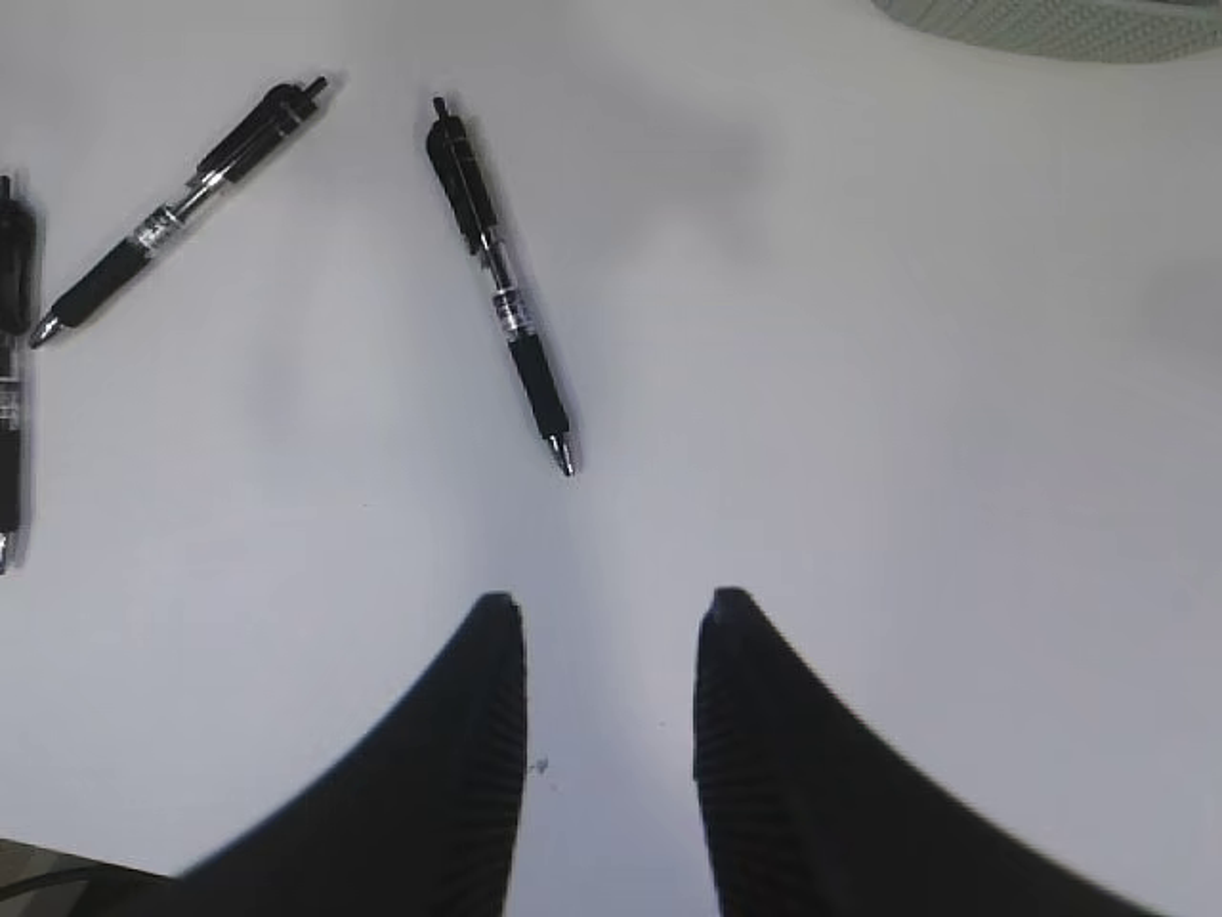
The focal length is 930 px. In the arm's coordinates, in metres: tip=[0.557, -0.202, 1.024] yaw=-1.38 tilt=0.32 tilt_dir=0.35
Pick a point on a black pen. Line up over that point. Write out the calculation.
Black pen: pixel (14, 218)
Going straight down, the gripper lands at: (625, 421)
Gap right in the image: about -0.226 m
Gap up in the image: about 0.074 m
Image right, in the arm's axes = (cos(yaw), sin(yaw)) = (cos(-1.38), sin(-1.38)) = (0.190, -0.982)
Image up, in the arm's axes = (-sin(yaw), cos(yaw)) = (0.982, 0.190)
Move = gap right * image right + gap up * image up = -0.226 * (0.190, -0.982) + 0.074 * (0.982, 0.190) = (0.030, 0.236) m
Target = tip + move = (0.557, -0.202) + (0.030, 0.236) = (0.587, 0.034) m
Length of the move = sqrt(0.030^2 + 0.236^2) = 0.238 m
Lined up to begin with (within 0.02 m)? 0.238 >= 0.02, so no
